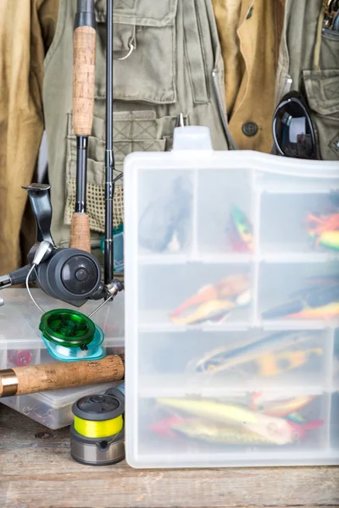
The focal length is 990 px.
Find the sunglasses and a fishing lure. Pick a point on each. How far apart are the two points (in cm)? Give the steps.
Sunglasses: at (294, 128), depth ≈ 111.2 cm
Fishing lure: at (243, 419), depth ≈ 82.7 cm
Gap across the image ≈ 29.0 cm
Depth gap = 111.2 − 82.7 = 28.5 cm
Total distance = √(gap across the image² + depth gap²) = √(29.0² + 28.5²) = 40.7 cm
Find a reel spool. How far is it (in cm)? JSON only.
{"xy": [98, 429], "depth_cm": 82.4}
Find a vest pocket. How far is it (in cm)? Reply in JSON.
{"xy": [123, 146], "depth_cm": 117.4}
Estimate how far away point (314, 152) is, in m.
1.117
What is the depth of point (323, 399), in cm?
82.9
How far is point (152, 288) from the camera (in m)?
0.810
